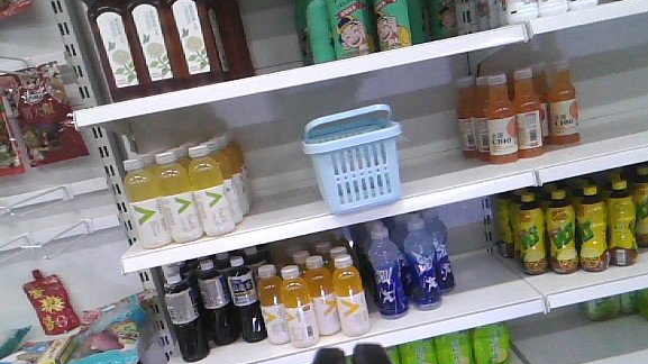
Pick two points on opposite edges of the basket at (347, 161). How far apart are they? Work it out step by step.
True size ≈ 16.6 cm
Opposite edges: (315, 169), (395, 150)
Size in pixels = √((395 - 315)² + (169 - 150)²) = 82 px
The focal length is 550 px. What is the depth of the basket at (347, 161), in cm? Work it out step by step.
Distance = focal length × true size / size in pixels = 550 × 16.6 / 82 = 111.3 cm
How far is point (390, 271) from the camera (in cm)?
128.4
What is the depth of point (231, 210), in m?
1.172
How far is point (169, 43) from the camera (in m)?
1.065
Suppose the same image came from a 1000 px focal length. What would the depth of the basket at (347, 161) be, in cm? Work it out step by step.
Distance = focal length × true size / size in pixels = 1000 × 16.6 / 82 = 202.4 cm
